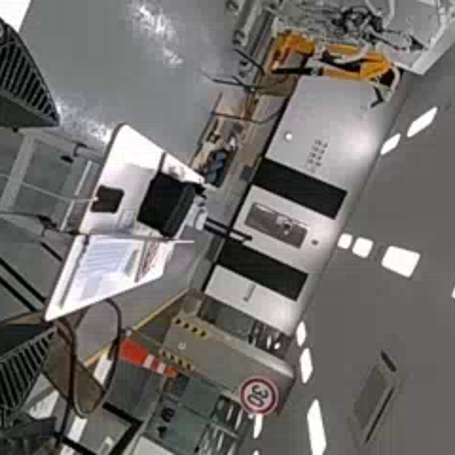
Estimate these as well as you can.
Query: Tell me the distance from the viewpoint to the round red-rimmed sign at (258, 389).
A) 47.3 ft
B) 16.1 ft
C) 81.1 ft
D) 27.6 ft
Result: B)
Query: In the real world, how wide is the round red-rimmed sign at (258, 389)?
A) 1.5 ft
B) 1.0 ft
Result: A)
